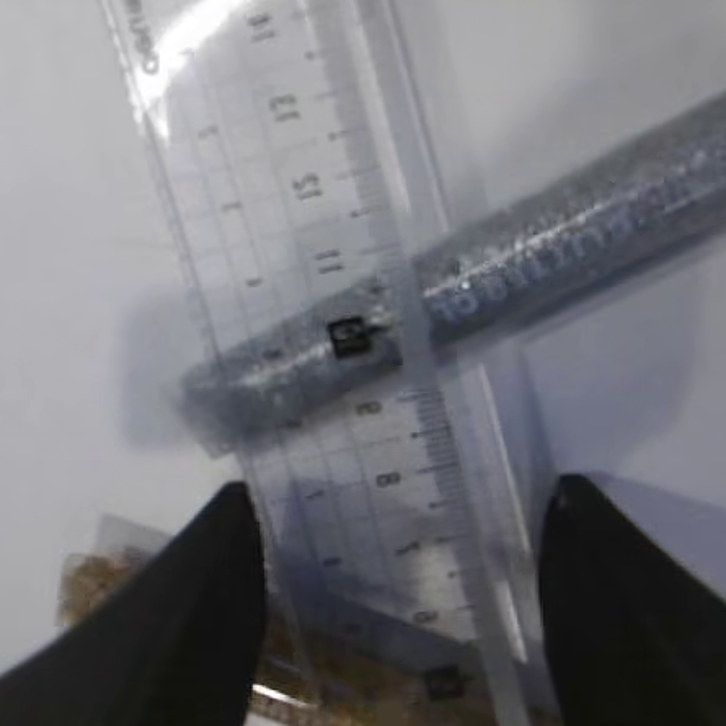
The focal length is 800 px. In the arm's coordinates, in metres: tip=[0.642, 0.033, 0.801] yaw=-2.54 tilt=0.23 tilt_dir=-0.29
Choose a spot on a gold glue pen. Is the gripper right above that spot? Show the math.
Gold glue pen: at (291, 677)
Going straight down, the gripper lands at: (399, 503)
Gap right in the picture ≈ -0.014 m
Gap up in the picture ≈ -0.024 m
Picture right, in the arm's axes = (cos(yaw), sin(yaw)) = (cos(-2.54), sin(-2.54)) = (-0.824, -0.566)
Picture up, in the arm's axes = (-sin(yaw), cos(yaw)) = (0.566, -0.824)
Move = gap right × picture right + gap up × picture up = -0.014 × (-0.824, -0.566) + (-0.024) × (0.566, -0.824) = (-0.002, 0.028) m
New position = tip + move = (0.642, 0.033) + (-0.002, 0.028) = (0.640, 0.061) m
Length of the move = √((-0.002)² + 0.028²) = 0.028 m
Lined up (within 0.02 m)? 0.028 ≥ 0.02, so no
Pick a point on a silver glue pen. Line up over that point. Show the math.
Silver glue pen: at (615, 203)
Going straight down, the gripper lands at: (399, 503)
Gap right in the picture ≈ 0.028 m
Gap up in the picture ≈ 0.046 m
Picture right, in the arm's axes = (cos(yaw), sin(yaw)) = (cos(-2.54), sin(-2.54)) = (-0.824, -0.566)
Picture up, in the arm's axes = (-sin(yaw), cos(yaw)) = (0.566, -0.824)
Move = gap right × picture right + gap up × picture up = 0.028 × (-0.824, -0.566) + 0.046 × (0.566, -0.824) = (0.003, -0.054) m
New position = tip + move = (0.642, 0.033) + (0.003, -0.054) = (0.645, -0.021) m
Length of the move = √(0.003² + (-0.054)²) = 0.054 m
Lined up before moving (within 0.02 m)? 0.054 ≥ 0.02, so no
